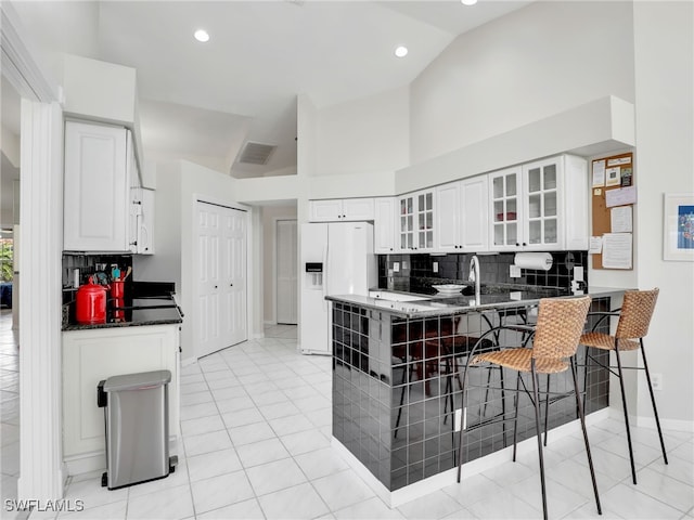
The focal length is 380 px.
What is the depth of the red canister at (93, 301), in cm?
245.7
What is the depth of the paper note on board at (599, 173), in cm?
314.6
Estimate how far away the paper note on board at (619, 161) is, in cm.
302.3
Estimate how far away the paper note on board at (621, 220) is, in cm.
300.6
